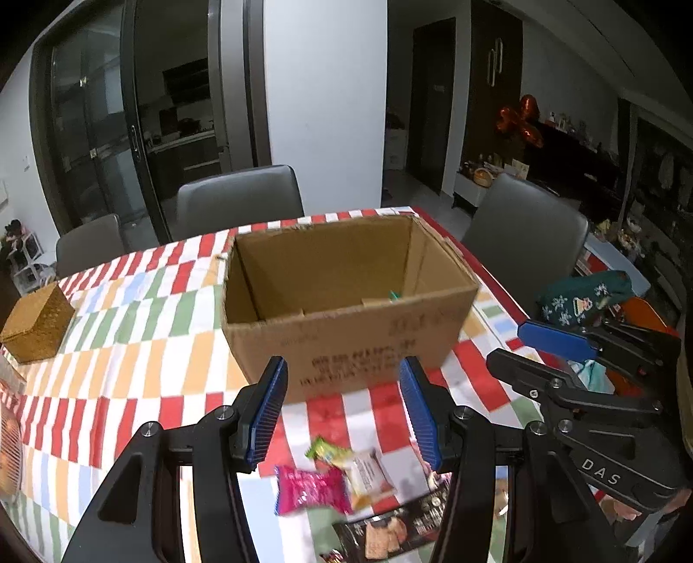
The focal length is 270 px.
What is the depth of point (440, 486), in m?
0.203
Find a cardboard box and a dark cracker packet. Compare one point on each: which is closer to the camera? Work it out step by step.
Cardboard box: at (306, 292), depth ≈ 36.6 cm
Dark cracker packet: at (424, 516), depth ≈ 17.8 cm
Comparison: 17.8 < 36.6
Closer to the camera: dark cracker packet
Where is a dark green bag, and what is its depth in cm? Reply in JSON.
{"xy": [571, 302], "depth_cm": 48.0}
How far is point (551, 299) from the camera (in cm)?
52.9
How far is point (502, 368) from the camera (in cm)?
12.4
